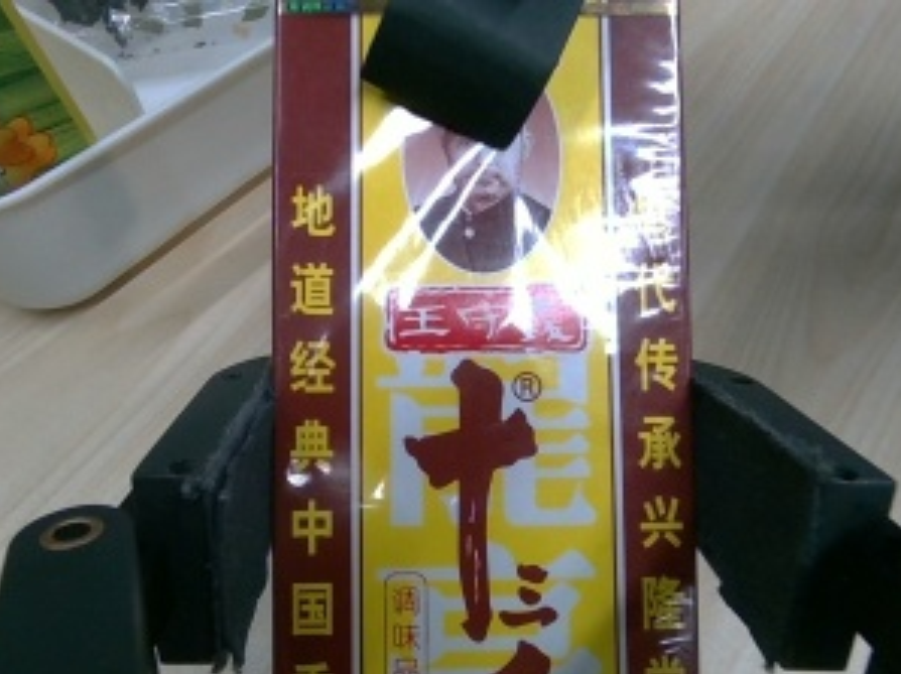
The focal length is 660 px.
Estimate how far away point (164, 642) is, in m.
0.066
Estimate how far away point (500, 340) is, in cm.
8.4
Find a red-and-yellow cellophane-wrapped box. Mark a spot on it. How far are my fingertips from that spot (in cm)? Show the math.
Where the fingertips would meet: at (476, 406), depth ≈ 11.4 cm
Red-and-yellow cellophane-wrapped box: at (485, 536), depth ≈ 7.9 cm
Forward = object depth − fingertip depth = 7.9 − 11.4 = -3.5 cm
Right of the fingertips ≈ -0.2 cm
Down from the fingertips ≈ 1.3 cm
Distance = √(forward² + right² + down²) = √((-3.5)² + (-0.2)² + 1.3²) = 3.7 cm
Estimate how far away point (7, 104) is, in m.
0.158
